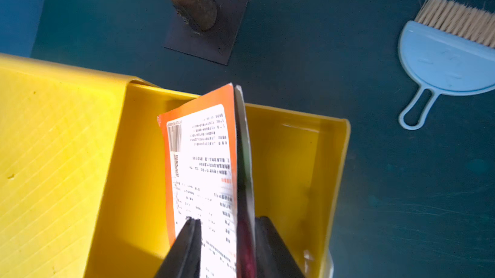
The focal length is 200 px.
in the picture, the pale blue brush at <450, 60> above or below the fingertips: above
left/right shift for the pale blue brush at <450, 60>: 0.278 m to the right
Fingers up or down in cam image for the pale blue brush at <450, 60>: up
